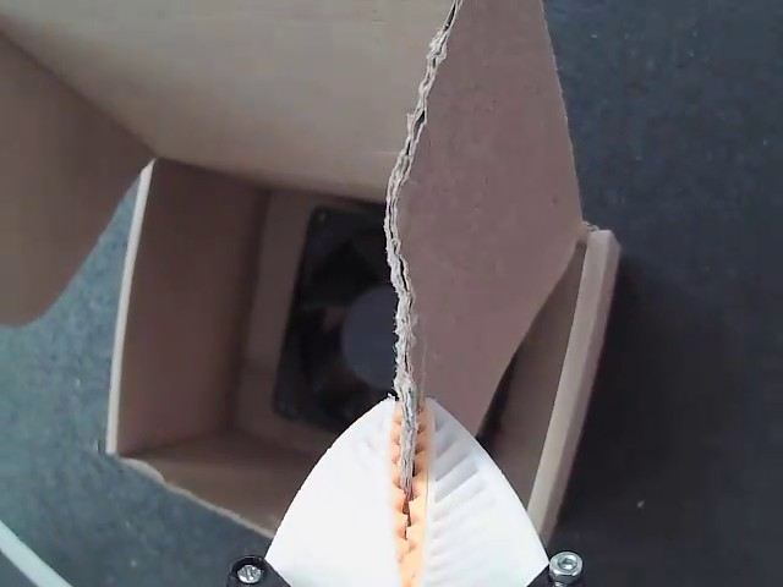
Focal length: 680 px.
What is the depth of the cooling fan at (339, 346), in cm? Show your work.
Real span ≈ 10.1 cm
Endpoints: (327, 428), (360, 209)
Span in the image = sqrt((360 - 327)^2 + (428 - 209)^2) = 221 px
Distance from the camera = focal length * real span / span in the image = 680 * 10.1 / 221 = 31.1 cm
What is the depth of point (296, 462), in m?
0.302
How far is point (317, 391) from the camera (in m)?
0.309
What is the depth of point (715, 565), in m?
0.250
